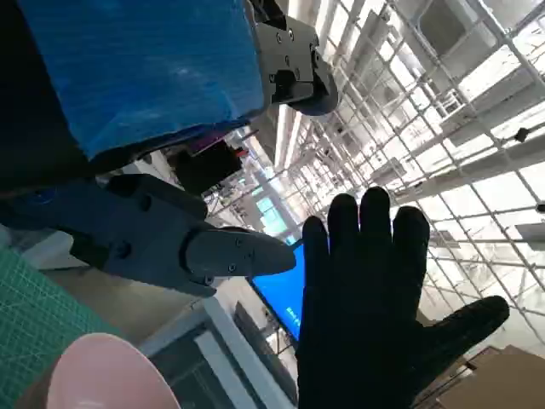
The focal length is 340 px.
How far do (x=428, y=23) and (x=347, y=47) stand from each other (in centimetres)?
145.9

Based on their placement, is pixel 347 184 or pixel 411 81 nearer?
pixel 411 81

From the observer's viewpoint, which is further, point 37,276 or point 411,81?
point 411,81

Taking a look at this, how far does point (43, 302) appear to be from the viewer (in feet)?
1.343

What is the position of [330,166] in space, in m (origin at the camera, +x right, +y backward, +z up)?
(0.996, -5.603, 0.671)

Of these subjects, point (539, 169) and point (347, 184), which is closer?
point (539, 169)

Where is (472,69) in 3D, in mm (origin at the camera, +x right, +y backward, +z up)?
(1529, -2517, 1045)

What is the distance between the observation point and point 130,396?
0.333 meters

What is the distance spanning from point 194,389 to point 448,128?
10.238ft

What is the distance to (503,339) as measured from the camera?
13.347 ft

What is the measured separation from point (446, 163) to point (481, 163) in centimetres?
61.6

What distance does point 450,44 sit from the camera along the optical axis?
101.48 inches

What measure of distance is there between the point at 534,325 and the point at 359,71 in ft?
11.435

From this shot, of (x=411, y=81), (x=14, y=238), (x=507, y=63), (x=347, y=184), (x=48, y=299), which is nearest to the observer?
(x=48, y=299)

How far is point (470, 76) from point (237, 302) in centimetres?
259.4

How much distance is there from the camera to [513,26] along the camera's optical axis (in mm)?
2102

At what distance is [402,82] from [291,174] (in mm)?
2476

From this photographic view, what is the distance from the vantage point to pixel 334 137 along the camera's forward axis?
5395 millimetres

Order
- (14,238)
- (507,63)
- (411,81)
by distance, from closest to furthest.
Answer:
1. (14,238)
2. (507,63)
3. (411,81)

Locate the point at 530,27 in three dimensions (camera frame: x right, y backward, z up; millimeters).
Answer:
(1612, -2059, 1111)

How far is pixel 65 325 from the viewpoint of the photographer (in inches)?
16.49

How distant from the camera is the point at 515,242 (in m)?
3.328

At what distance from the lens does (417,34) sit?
9.043 ft
